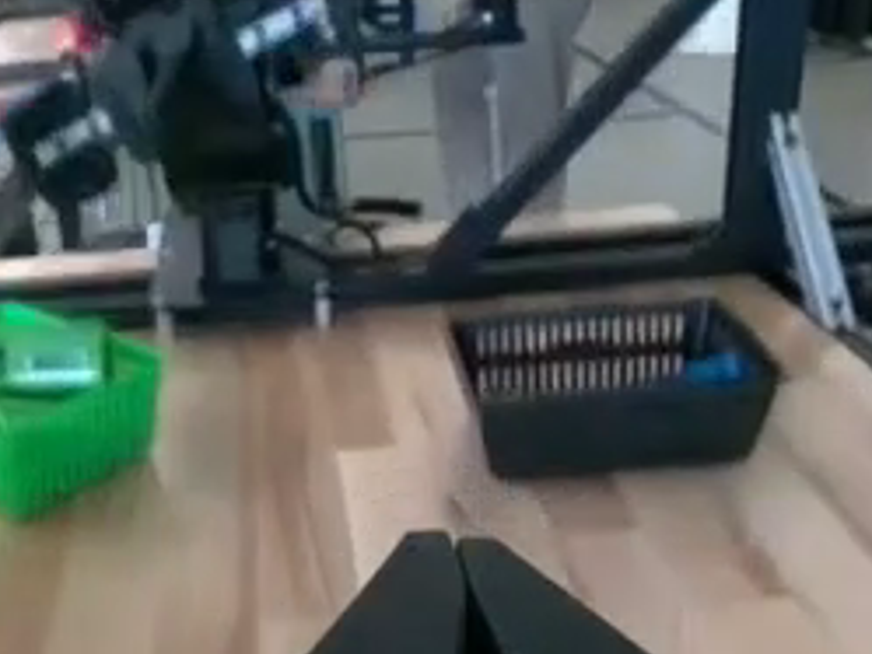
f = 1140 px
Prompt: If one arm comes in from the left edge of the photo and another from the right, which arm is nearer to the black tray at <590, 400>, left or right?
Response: Right.

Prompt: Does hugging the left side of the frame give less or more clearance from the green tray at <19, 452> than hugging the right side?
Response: Less.

